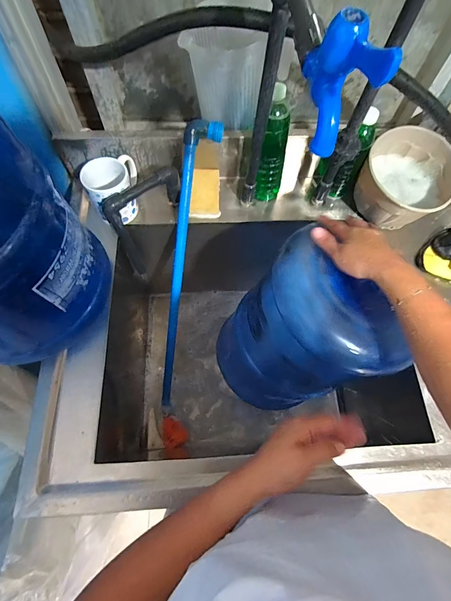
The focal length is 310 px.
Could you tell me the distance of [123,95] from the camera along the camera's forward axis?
2.075 feet

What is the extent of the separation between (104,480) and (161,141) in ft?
1.87

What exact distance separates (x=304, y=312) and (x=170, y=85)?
1.784 feet

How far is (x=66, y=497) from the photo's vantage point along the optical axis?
417 mm

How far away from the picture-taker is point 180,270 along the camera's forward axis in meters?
0.64

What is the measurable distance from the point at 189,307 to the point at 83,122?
591 millimetres

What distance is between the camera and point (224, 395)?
0.82 m

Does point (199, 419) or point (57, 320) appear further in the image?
point (199, 419)

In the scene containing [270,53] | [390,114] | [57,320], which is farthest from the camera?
[390,114]

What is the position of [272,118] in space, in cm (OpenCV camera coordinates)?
(7.7, -29.6, 50.0)

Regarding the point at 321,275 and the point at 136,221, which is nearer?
the point at 321,275

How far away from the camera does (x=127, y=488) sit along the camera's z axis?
1.412 ft

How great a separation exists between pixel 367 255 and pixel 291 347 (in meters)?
0.17

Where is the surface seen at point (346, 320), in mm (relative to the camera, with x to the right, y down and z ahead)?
(159, 26, 401)

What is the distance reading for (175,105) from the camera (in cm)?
65.6

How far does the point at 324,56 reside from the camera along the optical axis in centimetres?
22.2

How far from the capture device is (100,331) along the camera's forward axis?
50.2cm

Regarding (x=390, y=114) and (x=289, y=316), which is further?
(x=390, y=114)

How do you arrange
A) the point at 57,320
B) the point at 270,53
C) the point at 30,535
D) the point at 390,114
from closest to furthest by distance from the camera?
the point at 270,53, the point at 57,320, the point at 30,535, the point at 390,114

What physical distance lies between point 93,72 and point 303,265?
1.805 feet

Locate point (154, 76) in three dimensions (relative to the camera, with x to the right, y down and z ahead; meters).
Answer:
(-0.140, -0.441, 0.603)

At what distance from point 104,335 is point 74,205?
0.29 metres

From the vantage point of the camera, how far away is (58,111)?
0.60 meters
